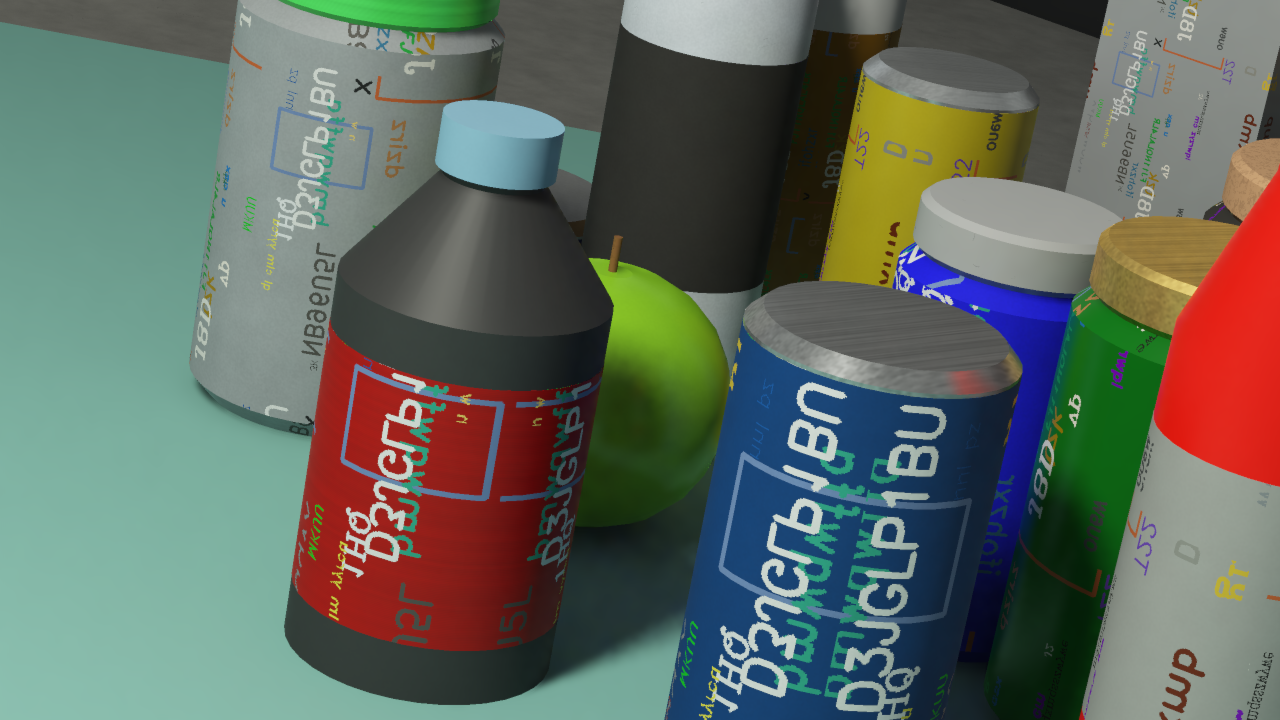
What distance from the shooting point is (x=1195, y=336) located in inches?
28.29

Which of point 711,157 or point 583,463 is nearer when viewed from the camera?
point 583,463

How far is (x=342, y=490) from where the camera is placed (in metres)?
0.787

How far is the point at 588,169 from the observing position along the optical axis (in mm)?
1263

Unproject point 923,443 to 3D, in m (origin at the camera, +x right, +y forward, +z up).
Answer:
(0.064, 0.722, -0.019)

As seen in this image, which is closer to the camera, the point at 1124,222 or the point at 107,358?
the point at 1124,222

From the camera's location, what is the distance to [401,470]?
777 millimetres

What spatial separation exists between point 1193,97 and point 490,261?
26.1cm

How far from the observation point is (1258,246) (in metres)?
0.711

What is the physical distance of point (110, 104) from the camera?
123.3cm

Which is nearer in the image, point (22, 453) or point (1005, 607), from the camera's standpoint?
point (1005, 607)

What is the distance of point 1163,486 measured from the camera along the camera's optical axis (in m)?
0.727

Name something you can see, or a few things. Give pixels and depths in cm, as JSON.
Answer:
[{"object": "bottle", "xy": [452, 427], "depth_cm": 77.1}]

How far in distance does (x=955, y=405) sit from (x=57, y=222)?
46.1cm

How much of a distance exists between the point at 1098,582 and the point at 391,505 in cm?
17.7

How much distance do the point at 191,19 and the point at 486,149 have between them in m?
3.122

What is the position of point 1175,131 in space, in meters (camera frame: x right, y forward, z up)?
(0.156, 0.938, 0.067)

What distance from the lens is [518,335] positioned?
766mm
